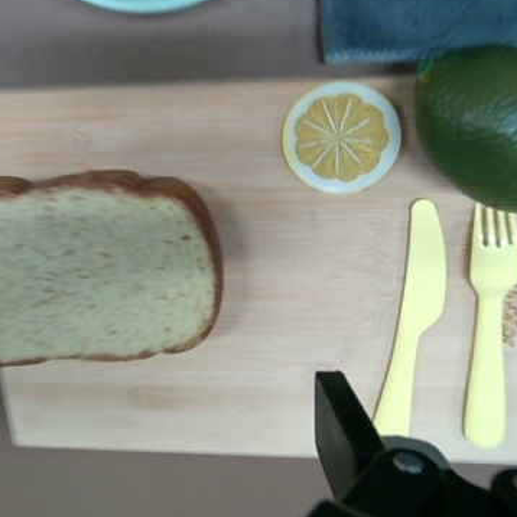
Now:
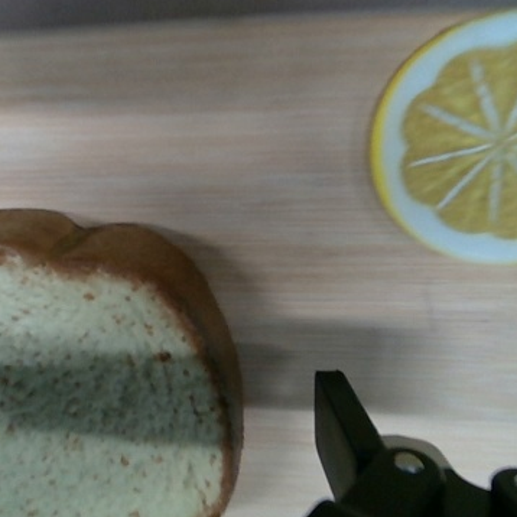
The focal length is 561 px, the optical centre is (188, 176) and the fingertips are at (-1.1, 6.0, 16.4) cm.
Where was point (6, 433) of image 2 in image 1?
[104, 284]
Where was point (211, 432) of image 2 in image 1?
[208, 277]
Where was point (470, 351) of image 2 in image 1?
[334, 240]
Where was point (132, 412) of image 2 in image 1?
[169, 268]
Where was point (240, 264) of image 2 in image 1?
[222, 197]
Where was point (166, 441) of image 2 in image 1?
[186, 284]
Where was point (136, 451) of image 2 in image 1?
[171, 290]
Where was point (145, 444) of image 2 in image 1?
[175, 286]
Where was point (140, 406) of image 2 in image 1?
[174, 265]
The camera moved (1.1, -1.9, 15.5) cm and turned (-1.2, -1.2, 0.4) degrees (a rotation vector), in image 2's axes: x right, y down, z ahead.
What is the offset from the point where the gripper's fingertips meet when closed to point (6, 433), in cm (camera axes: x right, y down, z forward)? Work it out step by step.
In image 1: (104, 284)
Lens distortion: small
With the camera's turn undone = (104, 284) rotated by (1.2, 1.2, -0.4) degrees = (117, 272)
Parallax in y = 272 − 433 = -161 px
Pixels from centre = 272 − 176 = 96 px
Depth = (focal length × move down − pixels from centre × move ahead) ÷ parallax = (561 × (-1.9) − 96 × 15.5) ÷ (-161) = (-1065.9 − 1488) ÷ (-161) = -2553.9 ÷ (-161) = 15.9 cm
Right of the camera = (x − centre x) × depth ÷ focal length = (6 − 188) × 15.9 ÷ 561 = -5.2 cm
Down from the camera = (y − centre y) × depth ÷ focal length = (433 − 176) × 15.9 ÷ 561 = 7.3 cm
Offset = (right, down, depth) − fingertips = (-5.2, 7.3, 15.9) − (-1.1, 6.0, 16.4) = (-4.1, 1.3, -0.5) cm
If I closed now, would that point be between the fingertips? maybe
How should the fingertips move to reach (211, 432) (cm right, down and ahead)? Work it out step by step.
In image 1: (208, 277)
Lens distortion: small
With the camera's turn undone = (208, 277) rotated by (1.2, 1.2, -0.4) degrees = (220, 265)
Parallax in y = 265 − 432 = -167 px
Pixels from centre = 265 − 176 = 89 px
Depth = (focal length × move down − pixels from centre × move ahead) ÷ parallax = (561 × (-1.9) − 89 × 15.5) ÷ (-167) = (-1065.9 − 1379.5) ÷ (-167) = -2445.4 ÷ (-167) = 14.6 cm
Right of the camera = (x − centre x) × depth ÷ focal length = (211 − 188) × 14.6 ÷ 561 = 0.6 cm
Down from the camera = (y − centre y) × depth ÷ focal length = (432 − 176) × 14.6 ÷ 561 = 6.7 cm
Offset = (right, down, depth) − fingertips = (0.6, 6.7, 14.6) − (-1.1, 6.0, 16.4) = (1.7, 0.7, -1.8) cm
If I closed now, would that point be between the fingertips? yes
